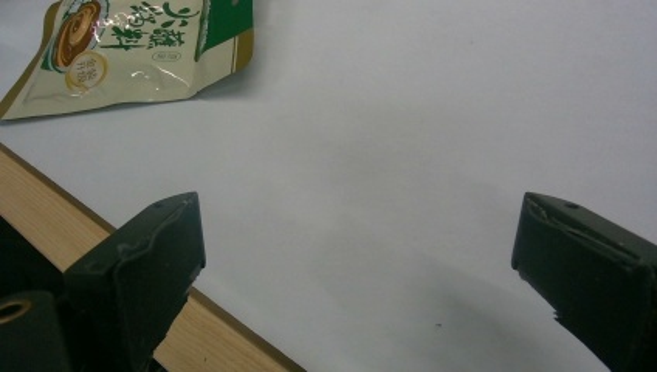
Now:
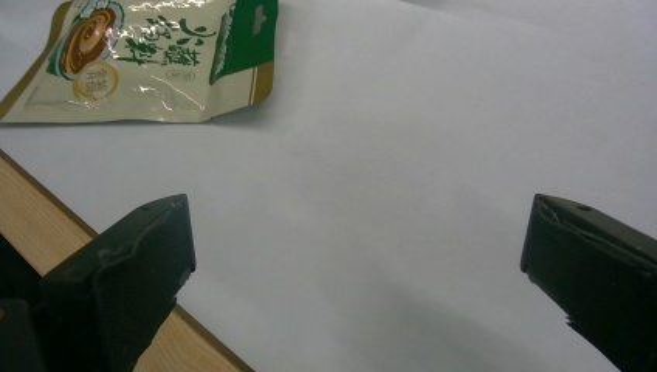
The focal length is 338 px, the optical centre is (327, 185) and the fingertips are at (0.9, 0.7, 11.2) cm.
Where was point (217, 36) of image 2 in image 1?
[200, 15]
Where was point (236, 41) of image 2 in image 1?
[216, 14]
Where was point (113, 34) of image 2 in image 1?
[100, 24]
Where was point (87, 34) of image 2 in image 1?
[75, 27]
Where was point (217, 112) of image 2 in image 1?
[202, 85]
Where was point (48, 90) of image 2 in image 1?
[43, 85]
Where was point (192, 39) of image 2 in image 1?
[177, 21]
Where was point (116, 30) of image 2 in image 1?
[102, 20]
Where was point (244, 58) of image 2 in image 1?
[224, 29]
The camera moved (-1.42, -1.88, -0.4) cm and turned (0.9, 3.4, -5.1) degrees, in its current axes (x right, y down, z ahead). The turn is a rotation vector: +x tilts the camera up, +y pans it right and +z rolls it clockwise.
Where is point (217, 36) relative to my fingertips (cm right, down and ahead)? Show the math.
Same point in image 1: (200, 15)
Lens distortion: small
Without the rotation = (200, 15) rotated by (-0.9, -3.4, 5.1) degrees = (194, 6)
Parallax in y = 6 - 36 = -30 px
Pixels from centre = 6 - 185 = -179 px
Depth = (focal length * move down - pixels from centre * move ahead) / parallax = (338 * (-1.88) - (-179) * (-0.4)) / (-30) = (-635.44 - 71.6) / (-30) = -707.04 / (-30) = 23.6 cm
Right of the camera ~ -7.8 cm
Down from the camera ~ -10.5 cm
From the fingertips = (right, down, depth) - fingertips = (-7.8, -10.5, 23.6) - (0.9, 0.7, 11.2) = (-8.7, -11.2, 12.4) cm
Between the fingers? no
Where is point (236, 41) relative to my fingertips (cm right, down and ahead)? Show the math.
Same point in image 1: (216, 14)
Lens distortion: small
Without the rotation = (216, 14) rotated by (-0.9, -3.4, 5.1) degrees = (210, 7)
Parallax in y = 7 - 41 = -34 px
Pixels from centre = 7 - 185 = -178 px
Depth = (focal length * move down - pixels from centre * move ahead) / parallax = (338 * (-1.88) - (-178) * (-0.4)) / (-34) = (-635.44 - 71.2) / (-34) = -706.64 / (-34) = 20.8 cm
Right of the camera ~ -5.7 cm
Down from the camera ~ -9.0 cm
From the fingertips = (right, down, depth) - fingertips = (-5.7, -9.0, 20.8) - (0.9, 0.7, 11.2) = (-6.6, -9.7, 9.6) cm
Between the fingers? no
